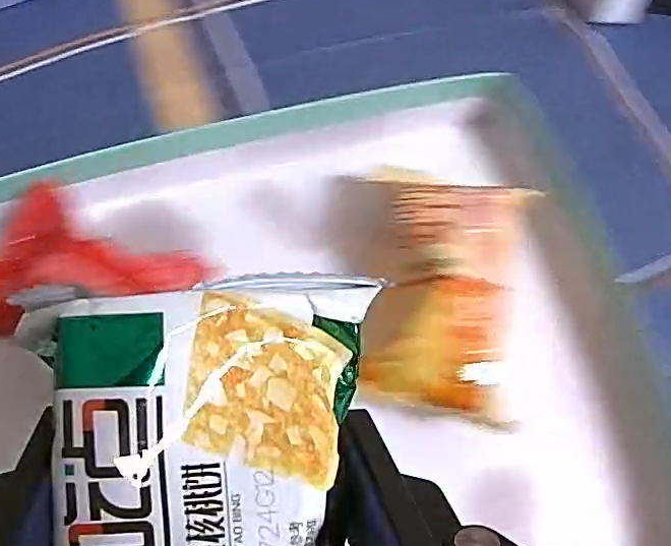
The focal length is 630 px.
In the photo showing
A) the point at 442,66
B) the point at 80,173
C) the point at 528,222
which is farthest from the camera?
the point at 442,66

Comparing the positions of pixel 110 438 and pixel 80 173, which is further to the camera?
pixel 80 173

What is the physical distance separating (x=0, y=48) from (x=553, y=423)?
1.147ft

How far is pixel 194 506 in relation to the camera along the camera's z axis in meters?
0.089

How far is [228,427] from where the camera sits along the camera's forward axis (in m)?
0.094

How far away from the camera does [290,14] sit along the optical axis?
0.327 meters

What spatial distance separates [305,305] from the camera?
105mm

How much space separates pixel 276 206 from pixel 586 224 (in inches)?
5.16

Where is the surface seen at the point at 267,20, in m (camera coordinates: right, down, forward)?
(-0.033, -0.139, 0.324)

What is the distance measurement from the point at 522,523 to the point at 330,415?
14.8cm

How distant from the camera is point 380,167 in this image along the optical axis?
0.277 metres

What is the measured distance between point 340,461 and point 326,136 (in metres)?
0.194

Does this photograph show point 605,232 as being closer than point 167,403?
No

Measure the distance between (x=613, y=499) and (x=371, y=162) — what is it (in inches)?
6.95

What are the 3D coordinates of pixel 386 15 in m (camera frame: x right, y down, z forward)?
(0.034, -0.142, 0.330)

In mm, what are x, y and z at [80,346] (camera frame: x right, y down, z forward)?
(-40, 12, 92)

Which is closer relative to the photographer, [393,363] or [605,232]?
[393,363]

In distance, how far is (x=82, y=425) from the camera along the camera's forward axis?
8.9 cm

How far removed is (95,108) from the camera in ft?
0.954

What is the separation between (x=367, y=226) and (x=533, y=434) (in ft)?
0.358

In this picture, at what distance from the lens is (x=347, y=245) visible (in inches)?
10.16

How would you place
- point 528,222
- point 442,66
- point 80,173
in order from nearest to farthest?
point 80,173 < point 528,222 < point 442,66

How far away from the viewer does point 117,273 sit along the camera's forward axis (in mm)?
197
